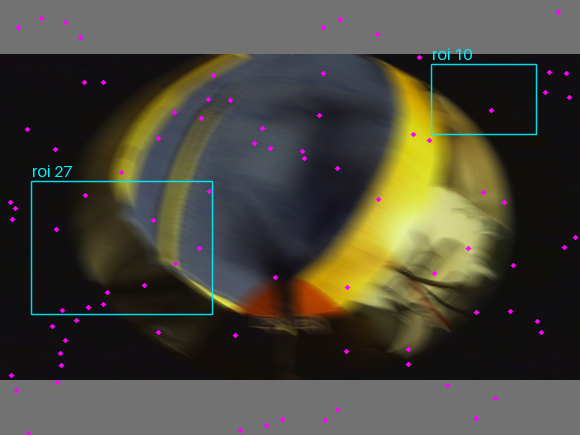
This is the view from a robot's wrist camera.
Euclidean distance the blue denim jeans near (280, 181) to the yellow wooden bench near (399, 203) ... 109 millimeters.
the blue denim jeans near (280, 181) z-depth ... 115 millimeters.
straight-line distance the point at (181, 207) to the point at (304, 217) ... 145 millimeters.
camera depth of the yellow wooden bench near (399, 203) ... 103 millimeters.
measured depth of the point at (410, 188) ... 97 millimeters.
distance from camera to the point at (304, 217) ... 121 millimeters.
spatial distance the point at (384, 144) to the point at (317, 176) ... 73 millimeters.
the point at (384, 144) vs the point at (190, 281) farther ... The point at (190, 281).
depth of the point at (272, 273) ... 133 millimeters.
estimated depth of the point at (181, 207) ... 140 millimeters.
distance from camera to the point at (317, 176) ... 110 millimeters.
